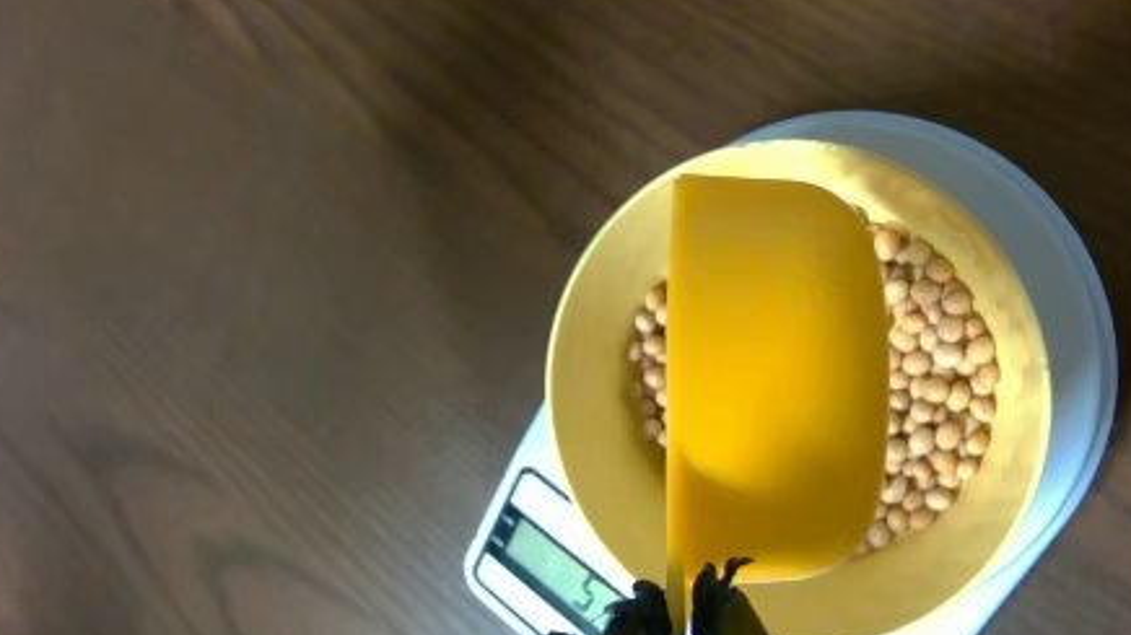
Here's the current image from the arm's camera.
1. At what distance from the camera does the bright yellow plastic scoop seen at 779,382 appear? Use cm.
About 11.3 cm.
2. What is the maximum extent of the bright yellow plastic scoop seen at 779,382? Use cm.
About 5.7 cm.
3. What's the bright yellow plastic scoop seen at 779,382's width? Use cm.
About 3.1 cm.
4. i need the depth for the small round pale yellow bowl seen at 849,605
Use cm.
About 20.6 cm.
